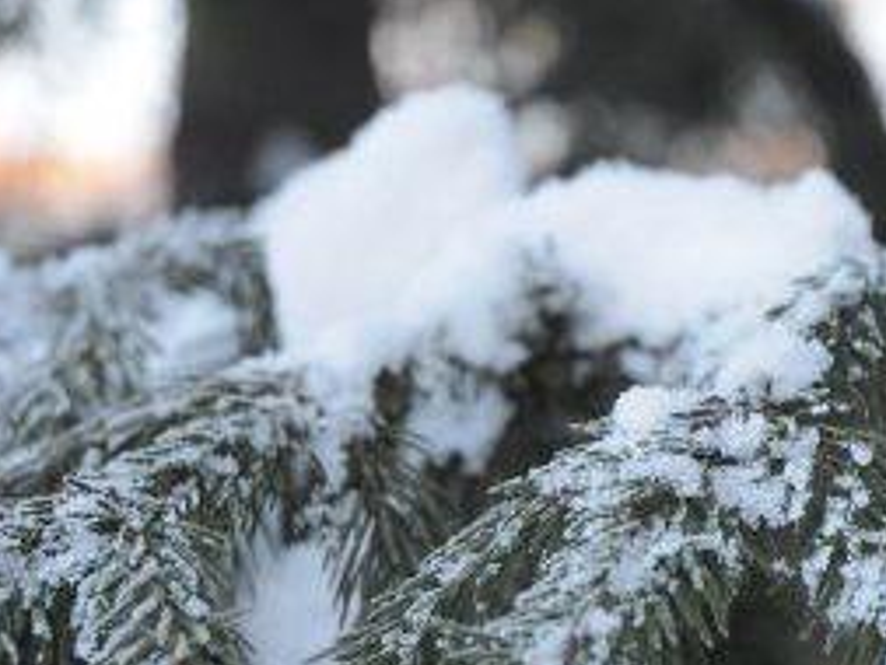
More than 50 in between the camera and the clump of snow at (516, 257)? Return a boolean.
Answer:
false
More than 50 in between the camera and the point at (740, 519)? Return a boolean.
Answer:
false
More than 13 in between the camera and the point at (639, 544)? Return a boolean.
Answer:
true
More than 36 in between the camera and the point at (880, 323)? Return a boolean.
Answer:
false
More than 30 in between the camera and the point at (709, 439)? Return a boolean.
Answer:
false
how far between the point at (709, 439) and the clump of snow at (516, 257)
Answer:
11.1 cm
